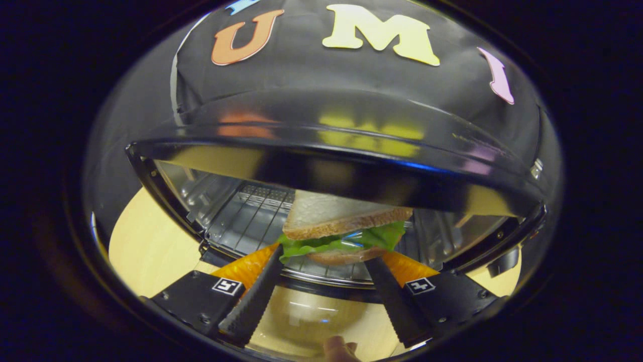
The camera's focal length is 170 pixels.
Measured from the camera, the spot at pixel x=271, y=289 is 9.0 centimeters away.
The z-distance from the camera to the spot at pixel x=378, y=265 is 10.9 centimeters.
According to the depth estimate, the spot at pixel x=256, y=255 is 11.6 centimeters from the camera.
